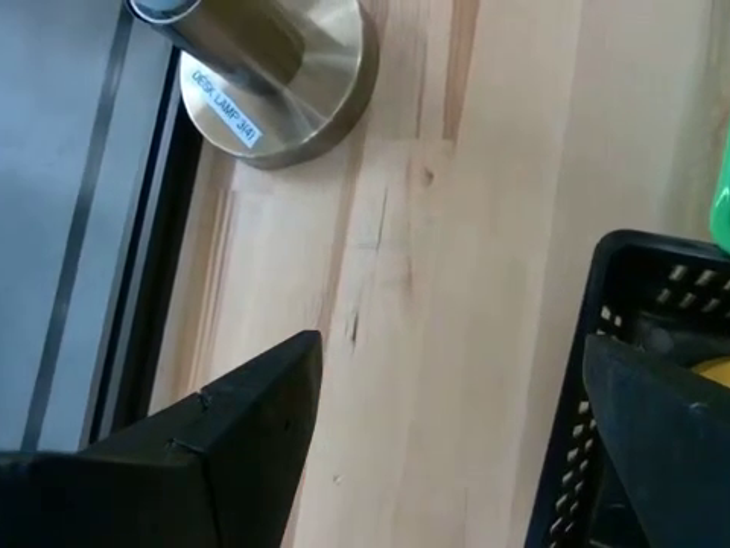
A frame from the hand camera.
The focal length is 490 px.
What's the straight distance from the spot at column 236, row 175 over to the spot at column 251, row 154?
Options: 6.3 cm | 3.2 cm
3.2 cm
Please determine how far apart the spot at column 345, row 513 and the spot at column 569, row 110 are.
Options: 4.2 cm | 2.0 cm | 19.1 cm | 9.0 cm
19.1 cm
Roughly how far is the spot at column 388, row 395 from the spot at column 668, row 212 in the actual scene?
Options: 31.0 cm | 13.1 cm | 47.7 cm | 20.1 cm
13.1 cm
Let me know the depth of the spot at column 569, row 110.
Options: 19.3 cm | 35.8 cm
19.3 cm
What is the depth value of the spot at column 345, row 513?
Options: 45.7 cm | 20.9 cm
20.9 cm
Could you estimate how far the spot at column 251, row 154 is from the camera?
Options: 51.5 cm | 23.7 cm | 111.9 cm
23.7 cm
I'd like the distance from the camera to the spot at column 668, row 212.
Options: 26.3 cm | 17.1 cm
17.1 cm
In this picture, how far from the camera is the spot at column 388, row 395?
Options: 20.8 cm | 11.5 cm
20.8 cm
